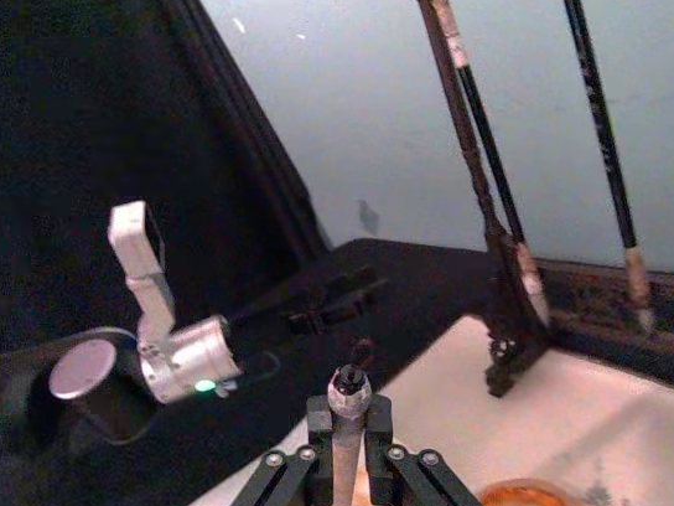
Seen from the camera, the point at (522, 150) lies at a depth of 55.0 centimetres.
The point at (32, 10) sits 81.0 centimetres from the camera.
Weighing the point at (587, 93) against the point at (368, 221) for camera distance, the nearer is the point at (587, 93).
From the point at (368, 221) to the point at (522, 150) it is 39.8 centimetres.
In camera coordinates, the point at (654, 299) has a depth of 31.2 centimetres.
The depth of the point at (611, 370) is 39.8 centimetres.
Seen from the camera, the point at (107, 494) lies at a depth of 56.1 centimetres.
